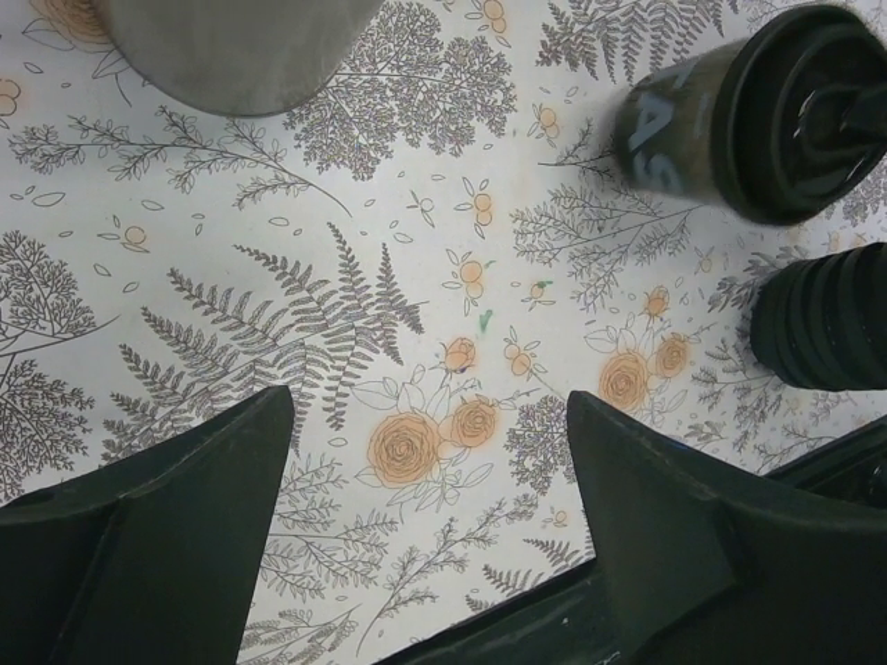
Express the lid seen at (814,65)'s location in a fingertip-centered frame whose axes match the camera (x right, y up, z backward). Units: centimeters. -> [15.2, 12.6, -6.3]
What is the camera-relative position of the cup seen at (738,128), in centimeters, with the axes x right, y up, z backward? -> [12.5, 8.6, -22.0]
